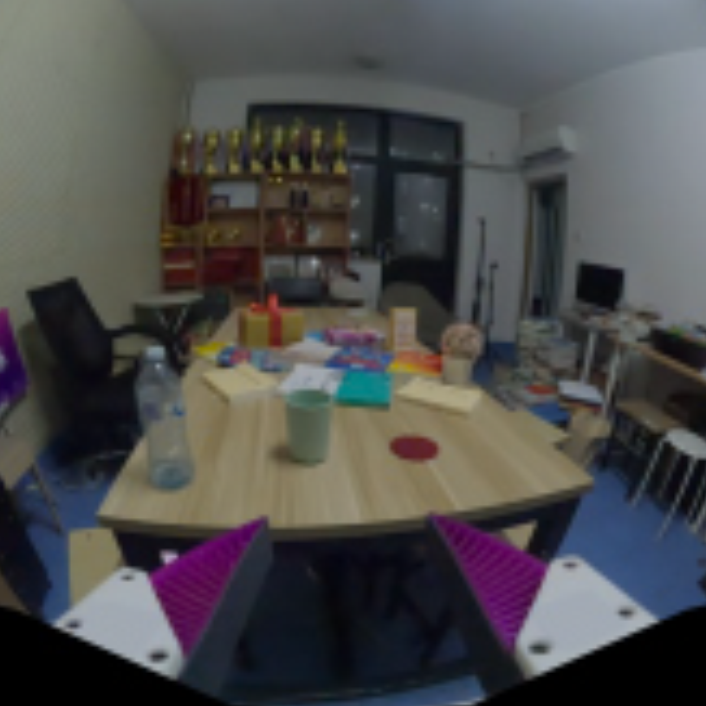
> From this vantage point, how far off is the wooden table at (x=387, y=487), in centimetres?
55.6
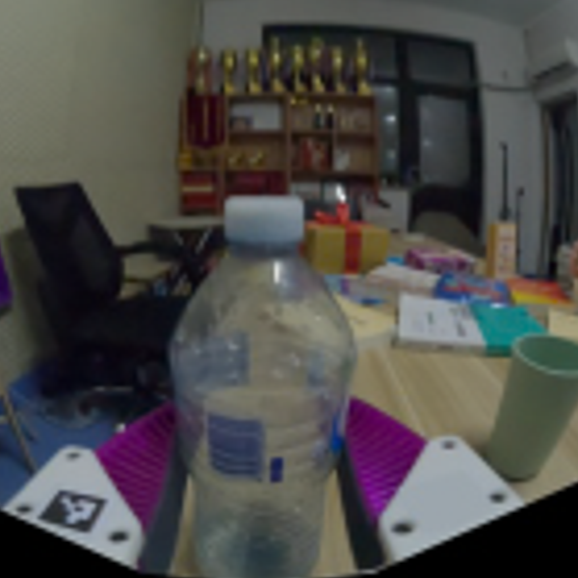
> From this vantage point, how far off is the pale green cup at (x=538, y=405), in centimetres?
21.0
